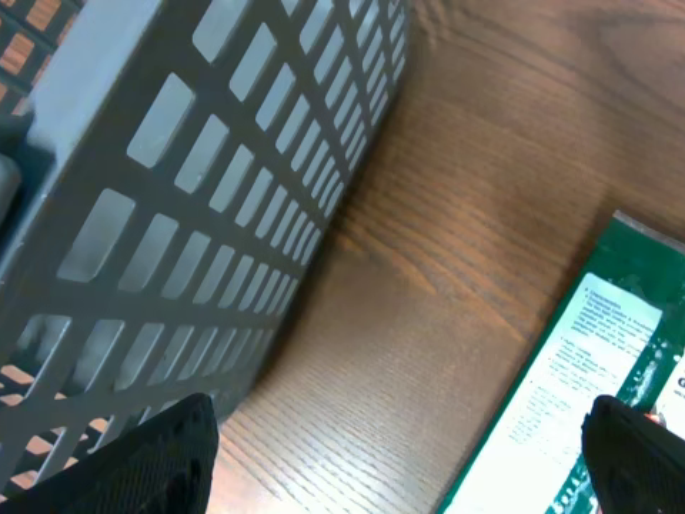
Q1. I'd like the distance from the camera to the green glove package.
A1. Close to 28.0 cm.

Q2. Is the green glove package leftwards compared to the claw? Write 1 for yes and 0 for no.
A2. 0

